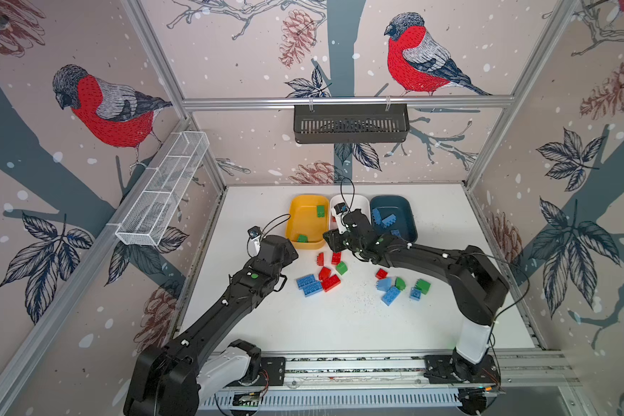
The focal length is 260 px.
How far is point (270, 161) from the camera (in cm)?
118.6
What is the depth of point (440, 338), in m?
0.809
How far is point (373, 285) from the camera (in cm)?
91.1
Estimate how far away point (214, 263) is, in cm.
97.7
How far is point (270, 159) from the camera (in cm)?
117.6
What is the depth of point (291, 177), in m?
1.254
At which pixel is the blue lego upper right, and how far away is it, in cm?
(377, 216), 107.2 cm
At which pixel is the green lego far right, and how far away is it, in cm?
(420, 283), 89.5 cm
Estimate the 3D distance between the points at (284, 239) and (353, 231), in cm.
18.4
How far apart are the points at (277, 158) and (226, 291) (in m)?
0.734
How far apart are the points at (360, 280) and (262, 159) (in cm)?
67.9
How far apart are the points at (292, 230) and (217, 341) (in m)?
0.600
